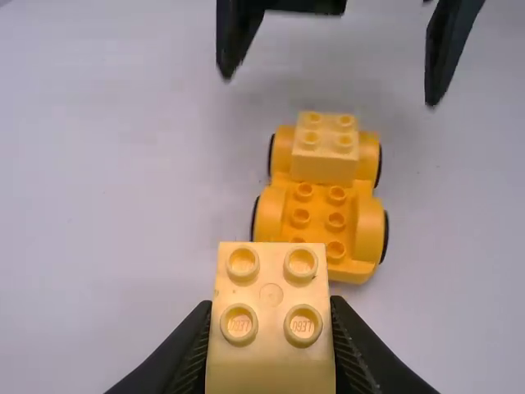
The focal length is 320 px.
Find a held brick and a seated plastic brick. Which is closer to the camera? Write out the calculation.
Held brick: pixel (271, 354), depth ≈ 7.9 cm
Seated plastic brick: pixel (326, 160), depth ≈ 15.2 cm
Comparison: 7.9 < 15.2
Closer to the camera: held brick
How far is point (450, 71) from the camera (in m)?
0.133
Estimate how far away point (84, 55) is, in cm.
30.6
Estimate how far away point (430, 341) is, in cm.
13.4
